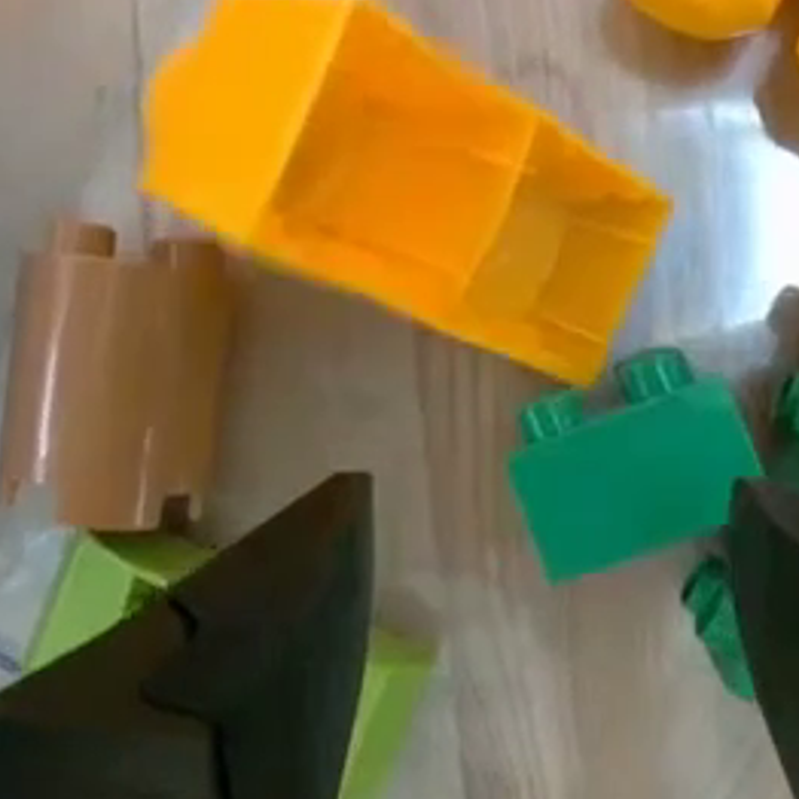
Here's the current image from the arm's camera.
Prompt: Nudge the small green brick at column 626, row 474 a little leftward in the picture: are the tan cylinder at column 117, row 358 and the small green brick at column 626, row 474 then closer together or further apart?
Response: Closer together

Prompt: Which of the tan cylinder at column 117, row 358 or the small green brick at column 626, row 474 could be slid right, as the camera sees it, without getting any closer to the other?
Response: The small green brick

